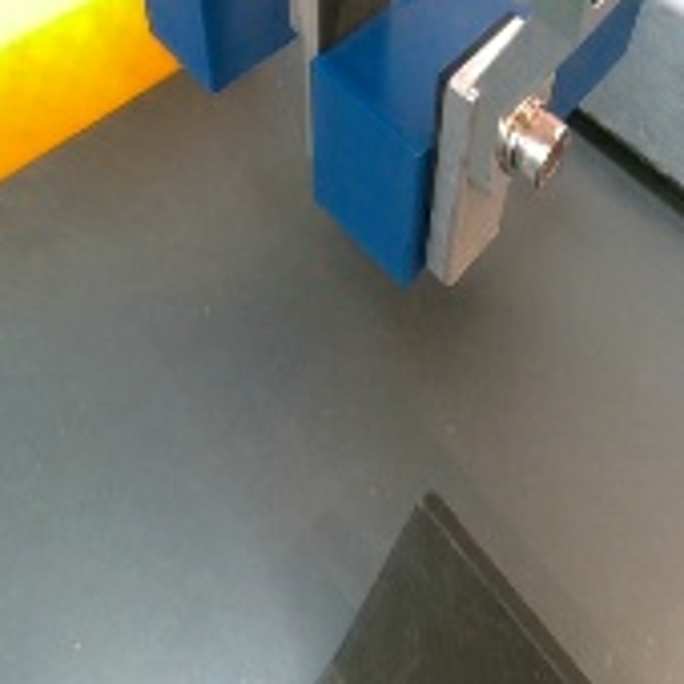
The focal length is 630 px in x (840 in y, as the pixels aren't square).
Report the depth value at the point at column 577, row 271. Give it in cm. approx. 21.6 cm
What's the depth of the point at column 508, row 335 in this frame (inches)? approx. 8.0 in
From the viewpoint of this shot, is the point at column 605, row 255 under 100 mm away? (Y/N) N
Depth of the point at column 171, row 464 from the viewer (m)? approx. 0.181 m
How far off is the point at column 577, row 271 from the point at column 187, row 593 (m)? approx. 0.148 m
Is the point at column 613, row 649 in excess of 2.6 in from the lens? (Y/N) Y
